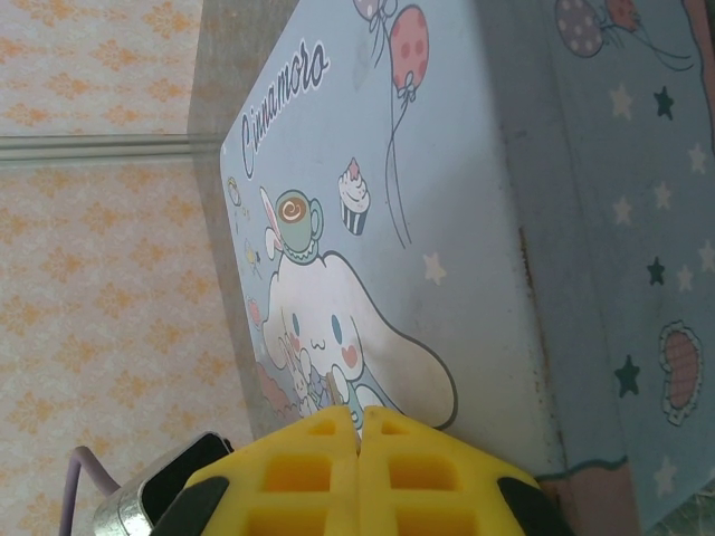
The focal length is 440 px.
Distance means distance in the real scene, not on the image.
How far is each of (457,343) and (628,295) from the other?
0.096 feet

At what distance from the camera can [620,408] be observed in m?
0.07

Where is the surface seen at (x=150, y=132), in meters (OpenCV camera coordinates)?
(-0.366, -0.229, 0.750)

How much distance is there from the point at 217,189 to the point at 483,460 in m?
0.59

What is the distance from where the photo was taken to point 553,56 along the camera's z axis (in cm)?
6.8

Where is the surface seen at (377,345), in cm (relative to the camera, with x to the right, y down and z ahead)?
(0.3, 1.9, 10.0)

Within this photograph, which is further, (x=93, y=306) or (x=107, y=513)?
(x=93, y=306)

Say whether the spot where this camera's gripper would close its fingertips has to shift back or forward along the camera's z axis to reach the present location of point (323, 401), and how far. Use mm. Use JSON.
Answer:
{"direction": "forward", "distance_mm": 44}

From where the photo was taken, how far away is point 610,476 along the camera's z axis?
6.7cm

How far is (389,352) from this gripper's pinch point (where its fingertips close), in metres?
0.02

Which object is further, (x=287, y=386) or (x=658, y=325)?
(x=287, y=386)

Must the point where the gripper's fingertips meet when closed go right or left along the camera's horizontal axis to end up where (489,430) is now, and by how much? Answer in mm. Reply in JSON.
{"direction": "right", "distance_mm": 21}

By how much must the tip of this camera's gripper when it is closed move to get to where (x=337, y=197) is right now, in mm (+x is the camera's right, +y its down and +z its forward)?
(-6, -51, 11)

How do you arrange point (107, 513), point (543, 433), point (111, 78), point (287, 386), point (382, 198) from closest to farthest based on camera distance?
point (543, 433) < point (382, 198) < point (107, 513) < point (287, 386) < point (111, 78)

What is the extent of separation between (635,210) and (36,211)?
0.83 meters

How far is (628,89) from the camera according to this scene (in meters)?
0.08

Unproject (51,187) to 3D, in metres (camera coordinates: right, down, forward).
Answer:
(-0.504, -0.126, 0.702)

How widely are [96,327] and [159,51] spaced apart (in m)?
0.42

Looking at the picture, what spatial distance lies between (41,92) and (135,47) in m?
0.16

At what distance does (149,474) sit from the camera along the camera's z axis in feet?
0.47

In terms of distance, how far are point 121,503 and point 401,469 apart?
11.1cm

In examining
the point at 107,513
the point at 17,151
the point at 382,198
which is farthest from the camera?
the point at 17,151

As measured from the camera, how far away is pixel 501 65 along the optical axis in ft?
0.20

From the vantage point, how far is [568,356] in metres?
0.06

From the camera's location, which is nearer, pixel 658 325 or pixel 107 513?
pixel 658 325

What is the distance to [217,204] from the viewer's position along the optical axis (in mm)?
616

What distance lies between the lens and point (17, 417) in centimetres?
61.1
